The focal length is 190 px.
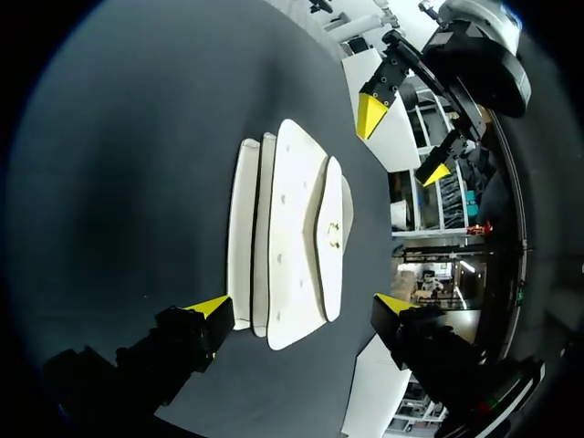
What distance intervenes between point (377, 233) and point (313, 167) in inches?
15.63

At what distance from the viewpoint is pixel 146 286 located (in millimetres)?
107

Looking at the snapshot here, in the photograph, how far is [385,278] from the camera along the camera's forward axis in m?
0.587

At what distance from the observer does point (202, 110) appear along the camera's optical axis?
0.488ft

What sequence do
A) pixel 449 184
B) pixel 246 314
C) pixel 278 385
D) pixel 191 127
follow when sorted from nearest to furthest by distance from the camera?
pixel 191 127
pixel 246 314
pixel 278 385
pixel 449 184

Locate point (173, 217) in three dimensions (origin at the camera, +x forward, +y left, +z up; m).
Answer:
(0.131, 0.102, 0.007)

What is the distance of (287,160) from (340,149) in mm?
258

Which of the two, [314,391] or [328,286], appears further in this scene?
[314,391]

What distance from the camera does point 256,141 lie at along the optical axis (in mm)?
204

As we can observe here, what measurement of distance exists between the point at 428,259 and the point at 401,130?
91.94 inches

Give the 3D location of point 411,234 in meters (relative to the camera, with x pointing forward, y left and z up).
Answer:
(2.202, -1.415, -0.099)

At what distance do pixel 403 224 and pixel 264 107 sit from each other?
2.462 meters

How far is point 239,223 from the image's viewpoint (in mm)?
179

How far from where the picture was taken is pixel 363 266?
0.426 m

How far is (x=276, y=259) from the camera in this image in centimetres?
14.1

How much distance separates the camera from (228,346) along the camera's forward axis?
0.512ft

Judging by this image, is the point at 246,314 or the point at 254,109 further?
the point at 254,109

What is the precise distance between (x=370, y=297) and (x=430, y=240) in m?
2.425

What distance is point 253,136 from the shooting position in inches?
7.89

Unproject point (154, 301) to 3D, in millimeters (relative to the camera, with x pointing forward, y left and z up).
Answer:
(110, 114, -59)

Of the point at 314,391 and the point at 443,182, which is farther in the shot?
the point at 443,182

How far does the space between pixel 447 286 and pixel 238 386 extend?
4.139 m

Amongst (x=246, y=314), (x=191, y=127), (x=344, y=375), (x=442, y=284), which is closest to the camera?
(x=191, y=127)
